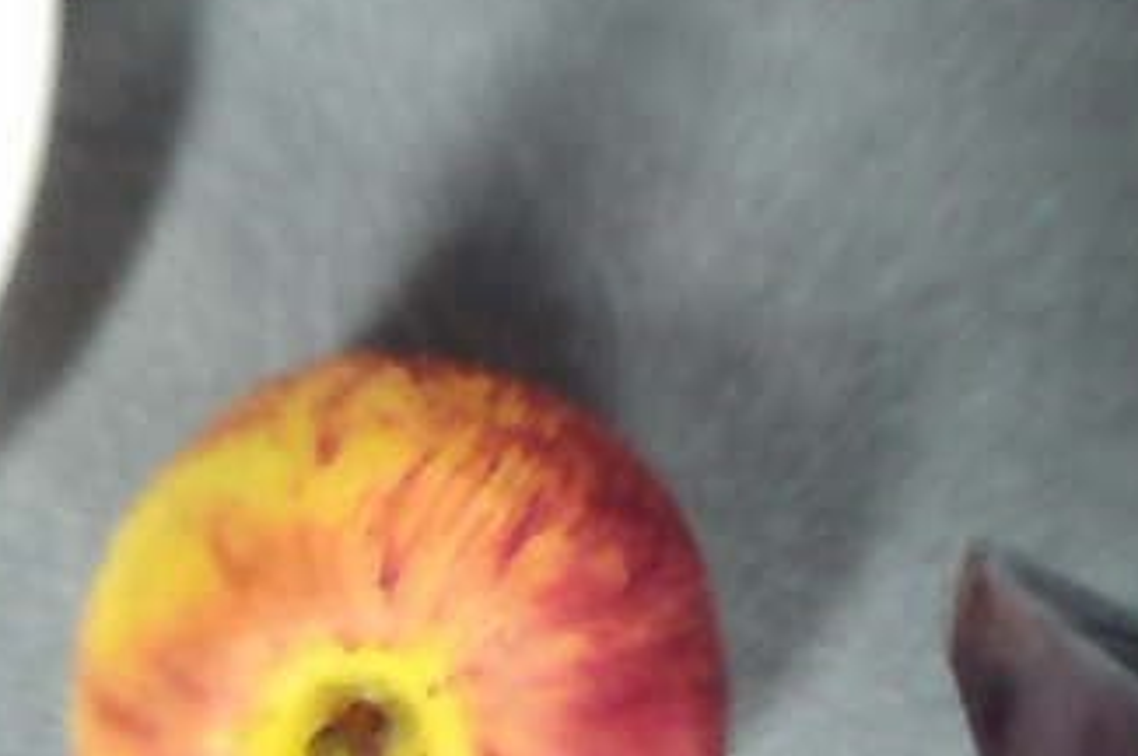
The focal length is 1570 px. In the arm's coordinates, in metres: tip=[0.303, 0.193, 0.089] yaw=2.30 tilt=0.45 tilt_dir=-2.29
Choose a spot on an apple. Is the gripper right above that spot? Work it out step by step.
Apple: at (400, 687)
Going straight down, the gripper lands at: (433, 565)
Offset right in the image ≈ -0.004 m
Offset up in the image ≈ -0.013 m
Image right, in the arm's axes = (cos(yaw), sin(yaw)) = (cos(2.30), sin(2.30)) = (-0.666, 0.746)
Image up, in the arm's axes = (-sin(yaw), cos(yaw)) = (-0.746, -0.666)
Move = offset right × image right + offset up × image up = -0.004 × (-0.666, 0.746) + (-0.013) × (-0.746, -0.666) = (0.012, 0.006) m
Target = tip + move = (0.303, 0.193) + (0.012, 0.006) = (0.315, 0.199) m
Distance to move = √(0.012² + 0.006²) = 0.013 m
Lined up (within 0.02 m)? 0.013 < 0.02, so yes
